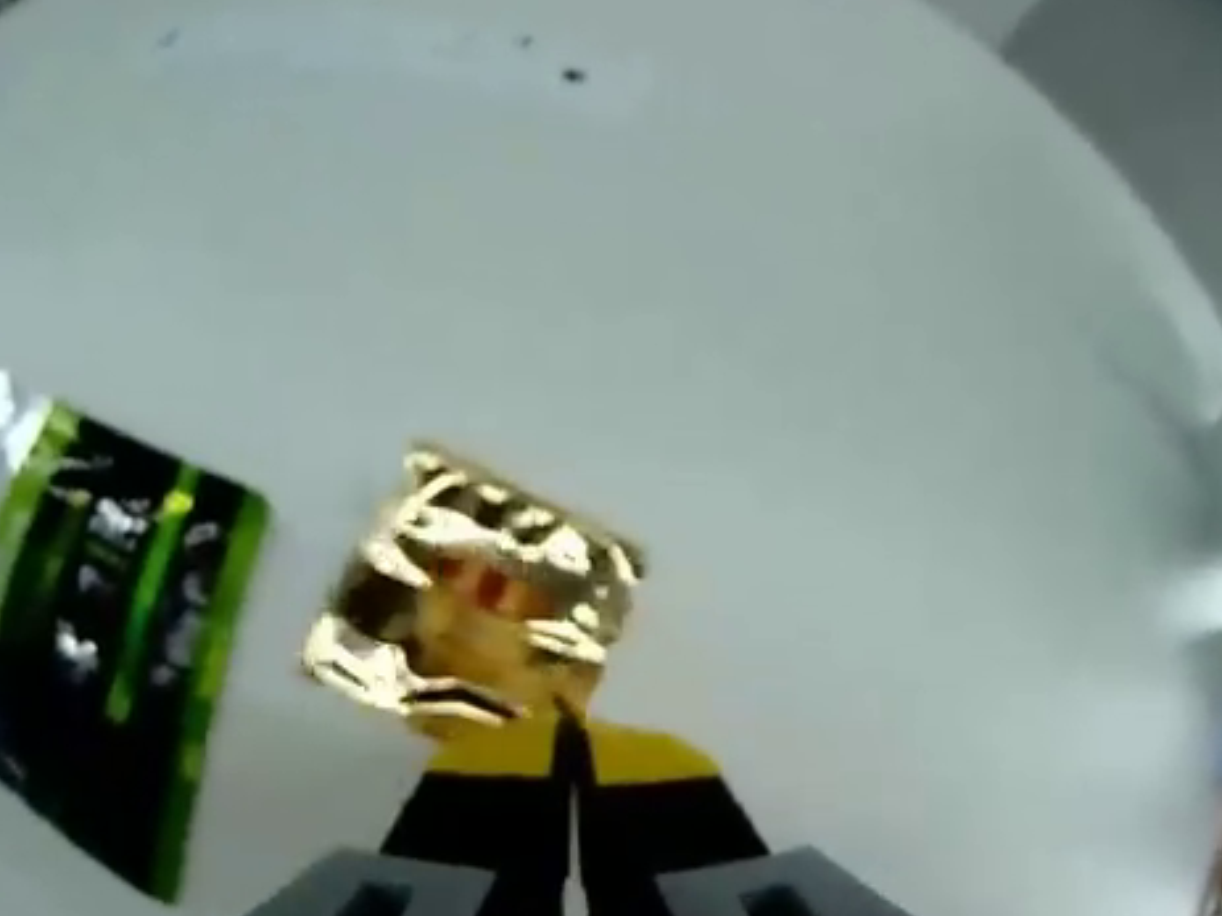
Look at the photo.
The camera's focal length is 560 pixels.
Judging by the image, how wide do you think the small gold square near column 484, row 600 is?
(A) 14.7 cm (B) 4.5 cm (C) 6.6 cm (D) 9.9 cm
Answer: (C) 6.6 cm
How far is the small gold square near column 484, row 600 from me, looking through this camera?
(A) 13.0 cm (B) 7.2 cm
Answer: (A) 13.0 cm
